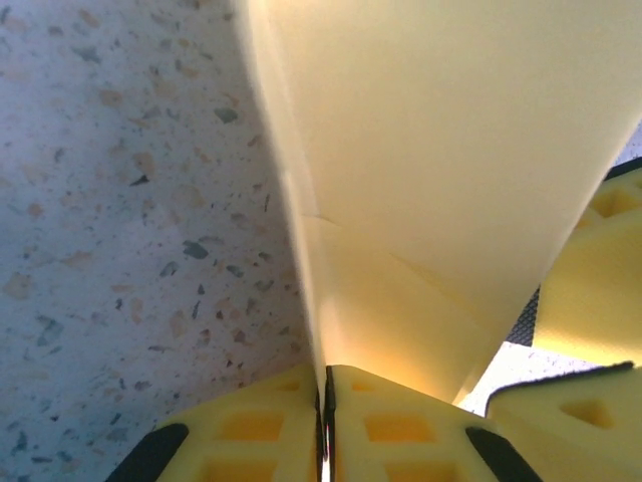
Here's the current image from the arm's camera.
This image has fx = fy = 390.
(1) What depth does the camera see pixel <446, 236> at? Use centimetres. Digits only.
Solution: 9.8
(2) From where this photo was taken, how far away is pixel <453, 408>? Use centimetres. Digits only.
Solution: 6.8
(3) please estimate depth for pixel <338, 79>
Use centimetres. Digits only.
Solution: 8.3
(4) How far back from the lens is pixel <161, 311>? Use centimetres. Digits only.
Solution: 7.4
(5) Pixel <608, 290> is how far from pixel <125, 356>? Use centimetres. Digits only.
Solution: 10.2
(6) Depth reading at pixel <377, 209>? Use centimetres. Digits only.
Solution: 9.4
